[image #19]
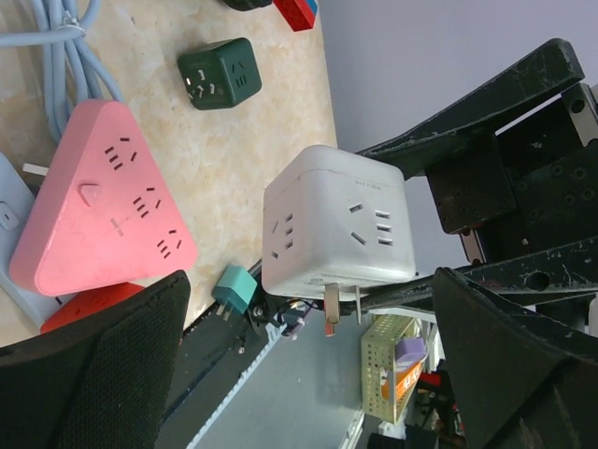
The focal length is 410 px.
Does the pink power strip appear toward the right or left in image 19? left
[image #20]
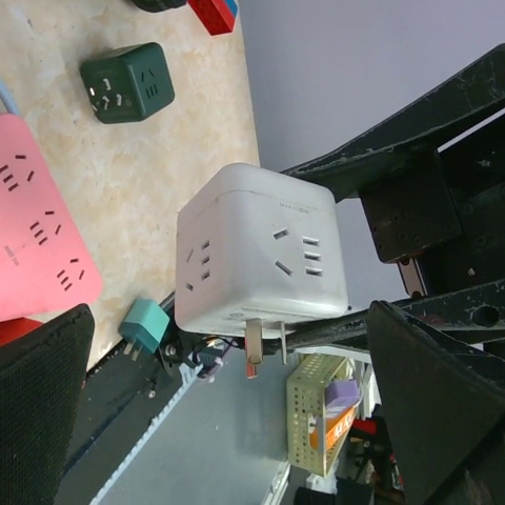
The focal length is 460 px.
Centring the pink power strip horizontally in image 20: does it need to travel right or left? right
